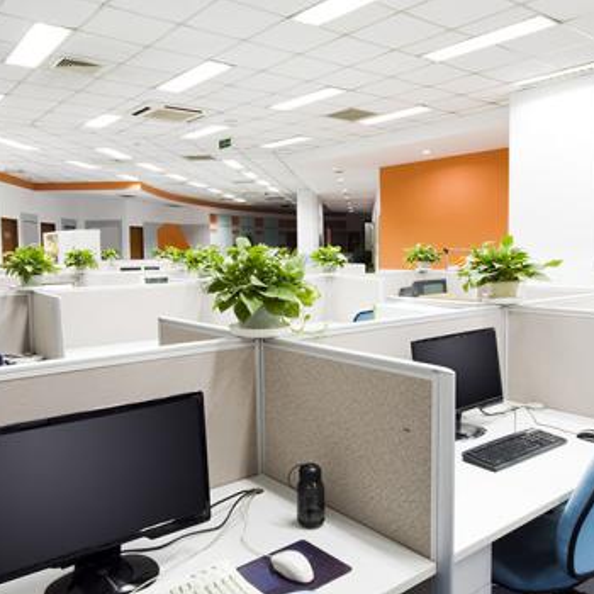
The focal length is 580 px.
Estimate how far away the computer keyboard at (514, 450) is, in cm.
189.8
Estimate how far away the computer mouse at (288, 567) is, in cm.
116.3
